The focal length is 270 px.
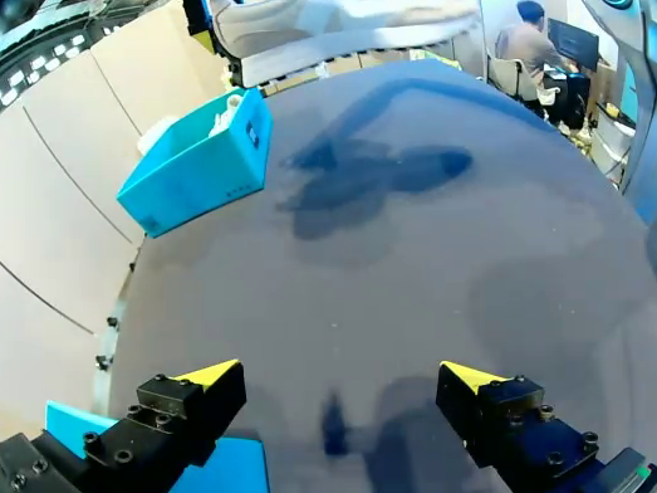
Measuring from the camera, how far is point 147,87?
1.694 m

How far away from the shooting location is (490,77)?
4.969ft

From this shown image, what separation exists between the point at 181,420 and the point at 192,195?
1.582 ft

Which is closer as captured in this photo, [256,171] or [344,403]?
[344,403]

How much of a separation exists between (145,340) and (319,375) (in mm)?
312

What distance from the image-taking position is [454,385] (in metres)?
0.078

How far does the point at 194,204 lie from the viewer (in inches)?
18.71

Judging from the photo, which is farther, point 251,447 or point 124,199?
point 124,199

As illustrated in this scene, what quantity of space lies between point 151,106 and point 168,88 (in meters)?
0.235

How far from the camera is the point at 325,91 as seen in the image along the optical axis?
2.500 ft

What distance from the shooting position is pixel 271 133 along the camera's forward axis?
2.108 ft

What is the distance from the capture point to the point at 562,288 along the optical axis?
213mm

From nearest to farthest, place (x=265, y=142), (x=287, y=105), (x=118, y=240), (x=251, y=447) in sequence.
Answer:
(x=251, y=447) → (x=265, y=142) → (x=287, y=105) → (x=118, y=240)

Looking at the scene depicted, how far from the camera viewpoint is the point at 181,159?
395mm

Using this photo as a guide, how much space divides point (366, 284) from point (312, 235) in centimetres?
11.3

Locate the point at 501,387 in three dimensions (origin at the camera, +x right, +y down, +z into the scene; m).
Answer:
(0.052, 0.042, 0.059)

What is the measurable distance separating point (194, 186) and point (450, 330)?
0.471 meters

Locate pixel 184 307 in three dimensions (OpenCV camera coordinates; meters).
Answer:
(-0.223, 0.089, 0.358)

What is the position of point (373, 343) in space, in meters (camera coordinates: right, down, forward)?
(0.045, 0.097, 0.251)

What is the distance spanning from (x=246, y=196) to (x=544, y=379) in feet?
1.729

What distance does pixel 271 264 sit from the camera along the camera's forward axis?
0.356 m

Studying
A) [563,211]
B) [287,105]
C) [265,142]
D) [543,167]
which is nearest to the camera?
[563,211]

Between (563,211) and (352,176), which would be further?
(352,176)
